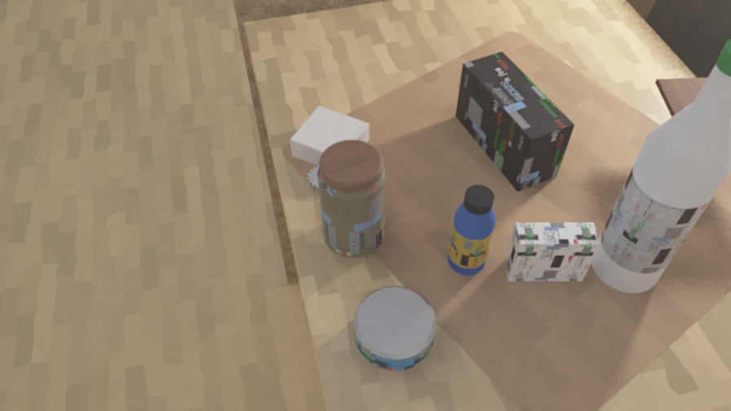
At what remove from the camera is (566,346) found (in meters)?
0.656

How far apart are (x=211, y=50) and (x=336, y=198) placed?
76.29 inches

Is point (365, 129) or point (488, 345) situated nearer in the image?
point (488, 345)

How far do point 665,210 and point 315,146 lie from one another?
0.416 meters

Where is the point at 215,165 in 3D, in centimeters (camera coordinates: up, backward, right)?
(12.8, -201.9, -48.5)

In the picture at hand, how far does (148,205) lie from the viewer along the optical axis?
1.915m

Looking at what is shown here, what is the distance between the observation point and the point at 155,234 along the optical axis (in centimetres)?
184.5

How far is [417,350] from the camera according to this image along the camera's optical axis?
0.619m

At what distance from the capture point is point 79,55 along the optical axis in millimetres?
2393

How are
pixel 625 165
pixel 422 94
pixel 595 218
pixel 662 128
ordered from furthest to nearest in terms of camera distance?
pixel 422 94 → pixel 625 165 → pixel 595 218 → pixel 662 128

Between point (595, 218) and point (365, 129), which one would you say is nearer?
point (595, 218)

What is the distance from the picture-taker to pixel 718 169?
549 mm

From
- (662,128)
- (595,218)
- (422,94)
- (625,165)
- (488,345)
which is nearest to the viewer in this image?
(662,128)

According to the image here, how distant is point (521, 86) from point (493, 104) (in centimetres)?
4.5

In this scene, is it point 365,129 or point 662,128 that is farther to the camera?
point 365,129

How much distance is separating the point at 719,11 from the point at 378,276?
70.0cm

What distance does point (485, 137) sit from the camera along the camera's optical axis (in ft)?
2.687

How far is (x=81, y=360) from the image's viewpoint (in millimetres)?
1592

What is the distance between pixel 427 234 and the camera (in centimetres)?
75.0

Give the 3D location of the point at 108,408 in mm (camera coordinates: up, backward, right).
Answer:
(-494, -1512, -624)

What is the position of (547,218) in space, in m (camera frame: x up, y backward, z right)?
(-0.016, -0.764, 0.223)

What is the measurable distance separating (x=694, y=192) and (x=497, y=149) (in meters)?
0.278

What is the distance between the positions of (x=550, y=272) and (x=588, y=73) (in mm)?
391
